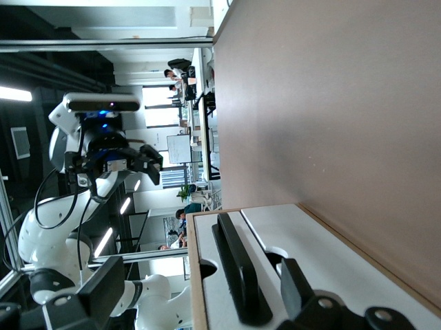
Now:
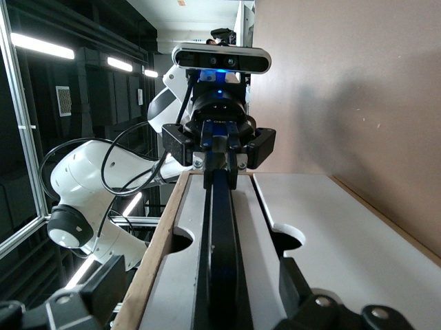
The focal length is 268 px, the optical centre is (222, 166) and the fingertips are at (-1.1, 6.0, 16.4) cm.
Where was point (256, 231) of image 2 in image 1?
[256, 253]
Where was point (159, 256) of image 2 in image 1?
[200, 279]
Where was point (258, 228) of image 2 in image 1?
[256, 251]
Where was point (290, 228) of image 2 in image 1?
[277, 249]
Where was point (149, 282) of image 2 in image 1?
[201, 295]
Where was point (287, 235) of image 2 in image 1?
[276, 254]
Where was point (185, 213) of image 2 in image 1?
[204, 248]
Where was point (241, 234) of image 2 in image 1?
[250, 256]
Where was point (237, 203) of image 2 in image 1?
[239, 235]
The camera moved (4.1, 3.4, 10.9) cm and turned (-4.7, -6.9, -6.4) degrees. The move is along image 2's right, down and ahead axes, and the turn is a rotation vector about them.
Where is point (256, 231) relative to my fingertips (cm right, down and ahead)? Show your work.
Same point in image 1: (256, 253)
Lens distortion: small
Without the rotation = (256, 253) rotated by (4.7, 6.9, 6.4) degrees = (279, 236)
Shift in x = 279 - 256 = 23 px
Pixels from centre = 279 - 222 = 57 px
Depth = (focal length × move right - pixels from centre × move ahead) / shift = (268 × 4.1 - 57 × 10.9) / 23 = (1098.8 - 621.3) / 23 = 477.5 / 23 = 20.8 cm
Right of the camera = (x - centre x) × depth / focal length = (256 - 222) × 20.8 / 268 = 2.6 cm
Down from the camera = (y - centre y) × depth / focal length = (231 - 166) × 20.8 / 268 = 5.0 cm
Offset = (right, down, depth) - fingertips = (2.6, 5.0, 20.8) - (-1.1, 6.0, 16.4) = (3.7, -1.0, 4.4) cm
Is that point where the fingertips would close? no
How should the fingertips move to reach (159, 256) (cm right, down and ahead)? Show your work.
Same point in image 1: (200, 279)
Lens distortion: small
Without the rotation = (200, 279) rotated by (4.7, 6.9, 6.4) degrees = (222, 252)
Shift in x = 222 - 159 = 63 px
Pixels from centre = 222 - 222 = 0 px
Depth = (focal length × move right - pixels from centre × move ahead) / shift = (268 × 4.1 - 0 × 10.9) / 63 = (1098.8 - 0) / 63 = 1098.8 / 63 = 17.4 cm
Right of the camera = (x - centre x) × depth / focal length = (159 - 222) × 17.4 / 268 = -4.1 cm
Down from the camera = (y - centre y) × depth / focal length = (256 - 166) × 17.4 / 268 = 5.8 cm
Offset = (right, down, depth) - fingertips = (-4.1, 5.8, 17.4) - (-1.1, 6.0, 16.4) = (-3.0, -0.2, 1.0) cm
Is that point where the fingertips would close? maybe
